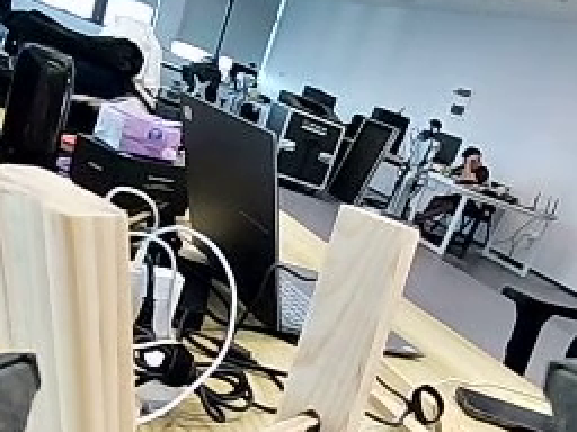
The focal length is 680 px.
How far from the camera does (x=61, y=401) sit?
0.140 meters

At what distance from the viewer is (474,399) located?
0.834m

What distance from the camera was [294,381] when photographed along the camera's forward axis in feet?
0.761

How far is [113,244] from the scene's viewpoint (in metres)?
0.137

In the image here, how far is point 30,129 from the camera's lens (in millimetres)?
1125

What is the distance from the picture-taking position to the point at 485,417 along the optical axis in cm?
79.2

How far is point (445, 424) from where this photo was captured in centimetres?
73.1

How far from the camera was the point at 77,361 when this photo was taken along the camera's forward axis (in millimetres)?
137

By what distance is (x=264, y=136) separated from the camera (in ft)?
2.636

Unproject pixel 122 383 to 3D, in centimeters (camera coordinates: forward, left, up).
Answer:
(14.3, 3.6, -3.6)
